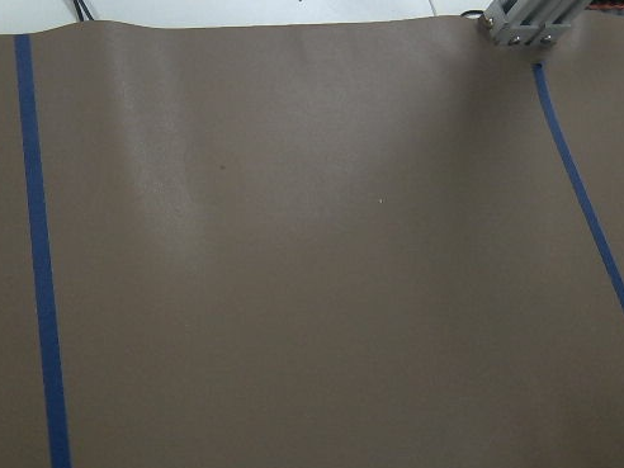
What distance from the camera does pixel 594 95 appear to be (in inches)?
20.23

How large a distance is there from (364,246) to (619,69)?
310 mm

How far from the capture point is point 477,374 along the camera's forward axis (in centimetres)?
39.8

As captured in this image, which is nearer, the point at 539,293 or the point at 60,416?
the point at 60,416

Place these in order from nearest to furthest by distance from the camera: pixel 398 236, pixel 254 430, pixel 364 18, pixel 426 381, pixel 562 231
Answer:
pixel 254 430 → pixel 426 381 → pixel 398 236 → pixel 562 231 → pixel 364 18

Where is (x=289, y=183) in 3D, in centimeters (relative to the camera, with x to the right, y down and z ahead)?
(-1.6, -3.5, 41.0)

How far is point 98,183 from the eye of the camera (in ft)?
1.23

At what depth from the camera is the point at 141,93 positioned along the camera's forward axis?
1.320ft

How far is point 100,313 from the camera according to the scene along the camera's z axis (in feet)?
1.14

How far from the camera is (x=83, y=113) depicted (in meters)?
0.39

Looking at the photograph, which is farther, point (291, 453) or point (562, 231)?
point (562, 231)

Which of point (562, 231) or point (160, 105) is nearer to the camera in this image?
point (160, 105)

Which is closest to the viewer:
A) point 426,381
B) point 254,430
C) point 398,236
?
point 254,430

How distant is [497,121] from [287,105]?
0.568ft

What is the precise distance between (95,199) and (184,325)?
0.10 meters

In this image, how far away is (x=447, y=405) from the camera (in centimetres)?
38.5

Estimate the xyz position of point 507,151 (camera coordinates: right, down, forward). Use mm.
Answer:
(154, -65, 470)

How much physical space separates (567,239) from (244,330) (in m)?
0.26

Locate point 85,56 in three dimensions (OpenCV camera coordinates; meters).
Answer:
(-0.156, -0.123, 0.398)

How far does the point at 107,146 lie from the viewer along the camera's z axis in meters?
0.38

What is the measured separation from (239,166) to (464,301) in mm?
182

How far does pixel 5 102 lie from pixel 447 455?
14.30 inches

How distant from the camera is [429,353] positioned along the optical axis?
0.39m
